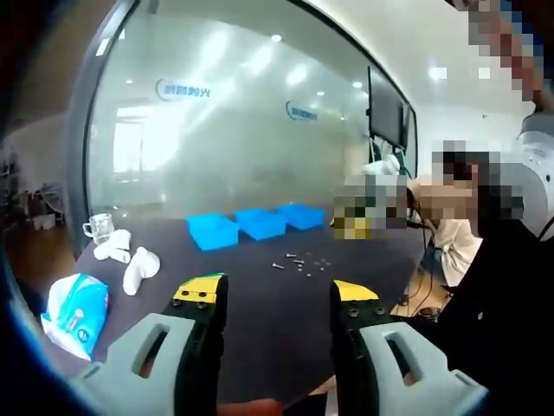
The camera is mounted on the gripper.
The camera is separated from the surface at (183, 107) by 23 inches.
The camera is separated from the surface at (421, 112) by 97 inches.
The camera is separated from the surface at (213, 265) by 14 inches.
